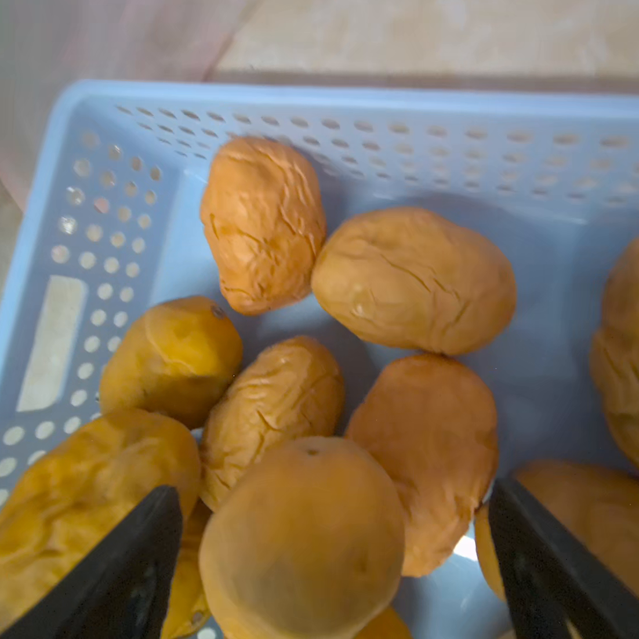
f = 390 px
- Is the potato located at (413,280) narrow enough to fit between fingers with a 5 inches opening?
a. Yes
b. No
- a.
- To reach the basket located at (563,174), which vertical direction in the picture must the potato travel?
a. up
b. down
- a.
- Which way must the potato move to reach the basket located at (563,174), left or right?
a. right
b. left
- a.
